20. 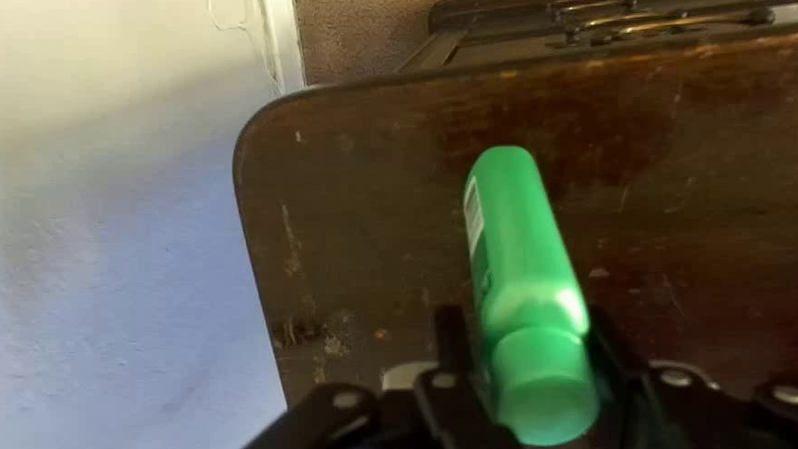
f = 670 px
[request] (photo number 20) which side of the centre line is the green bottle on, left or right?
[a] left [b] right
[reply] [b]
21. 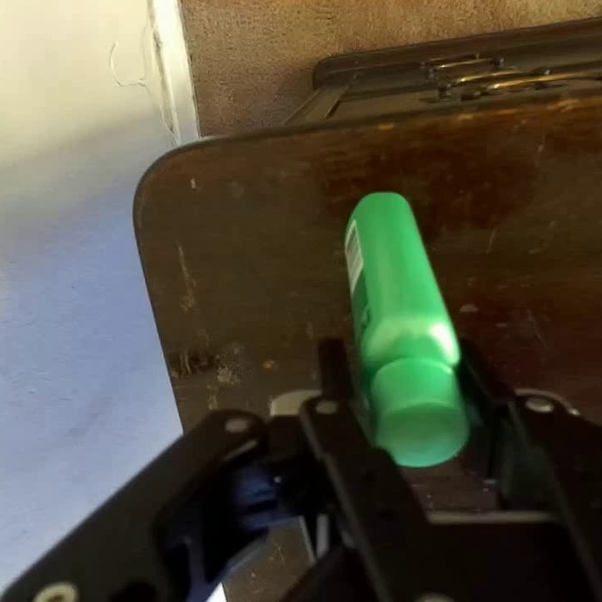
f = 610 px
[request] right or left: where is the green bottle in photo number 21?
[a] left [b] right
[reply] [b]
